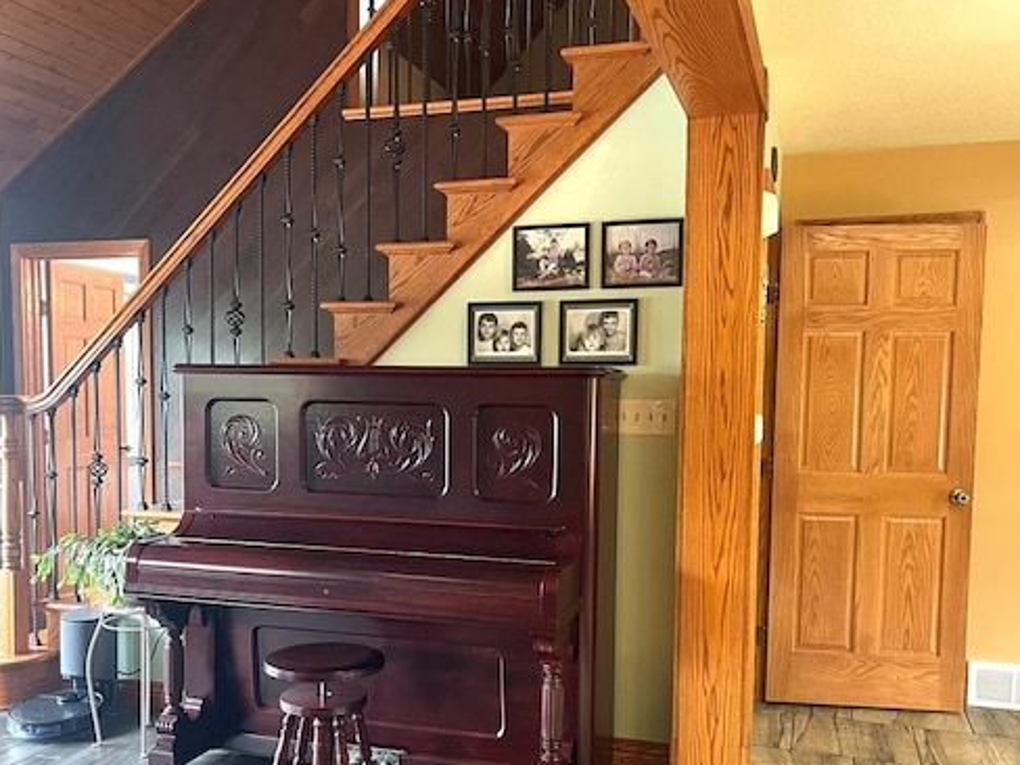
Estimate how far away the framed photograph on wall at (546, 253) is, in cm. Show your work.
Edges: (512, 257), (589, 257)
True size: about 26.5 cm
Size in the image = 589 - 512 = 77 px
Focal length: about 990 px
Depth = focal length * true size / size in the image = 990 * 26.5 / 77 = 340.7 cm
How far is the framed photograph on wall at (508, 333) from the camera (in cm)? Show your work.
Edges: (467, 333), (541, 333)
True size: about 25.8 cm
Size in the image = 541 - 467 = 74 px
Depth = focal length * true size / size in the image = 990 * 25.8 / 74 = 345.2 cm
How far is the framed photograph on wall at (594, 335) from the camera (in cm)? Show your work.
Edges: (559, 331), (637, 331)
True size: about 26.6 cm
Size in the image = 637 - 559 = 78 px
Depth = focal length * true size / size in the image = 990 * 26.6 / 78 = 337.6 cm
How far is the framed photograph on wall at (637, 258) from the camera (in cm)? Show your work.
Edges: (601, 253), (682, 253)
True size: about 26.9 cm
Size in the image = 682 - 601 = 81 px
Depth = focal length * true size / size in the image = 990 * 26.9 / 81 = 328.8 cm
